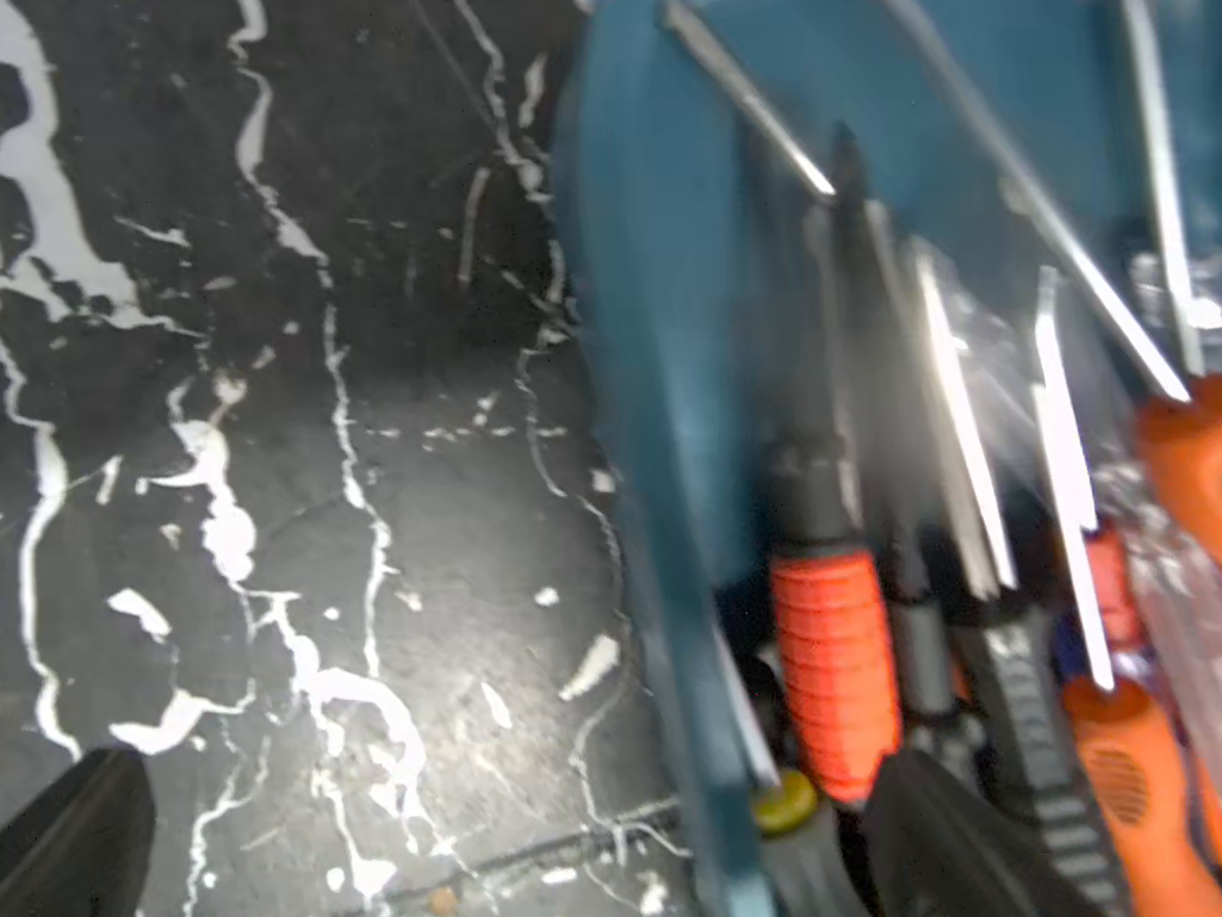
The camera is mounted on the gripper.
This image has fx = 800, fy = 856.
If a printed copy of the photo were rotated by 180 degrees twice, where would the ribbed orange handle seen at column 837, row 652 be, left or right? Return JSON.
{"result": "right"}
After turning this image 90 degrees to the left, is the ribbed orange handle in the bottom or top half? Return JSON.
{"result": "top"}
